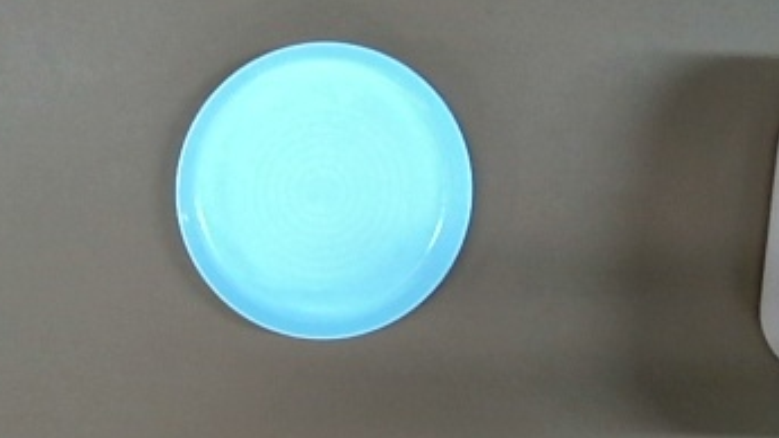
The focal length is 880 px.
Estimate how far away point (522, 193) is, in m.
0.57
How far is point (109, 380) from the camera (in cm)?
56.9
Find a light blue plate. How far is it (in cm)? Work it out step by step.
Pixel: (324, 174)
Endpoints: (177, 190), (470, 190)
Size in pixels = 470 - 177 = 293 px
True size: about 18.5 cm
Distance from the camera = focal length * true size / size in pixels = 880 * 18.5 / 293 = 55.6 cm
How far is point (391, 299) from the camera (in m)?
0.56
